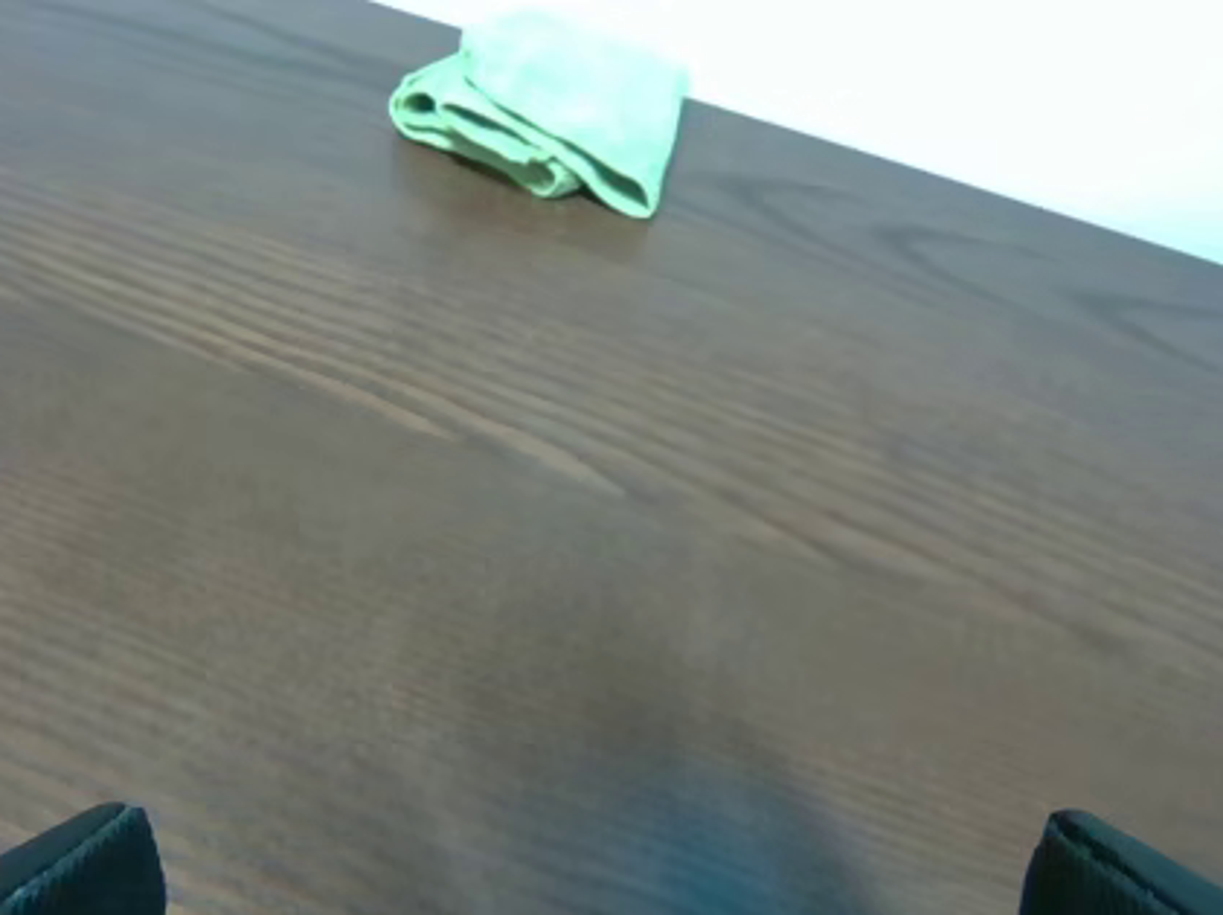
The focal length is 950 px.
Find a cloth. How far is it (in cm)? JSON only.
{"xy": [550, 103], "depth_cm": 43.7}
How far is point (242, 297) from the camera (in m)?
0.355
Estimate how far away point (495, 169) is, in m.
0.458
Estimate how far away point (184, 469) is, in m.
0.292
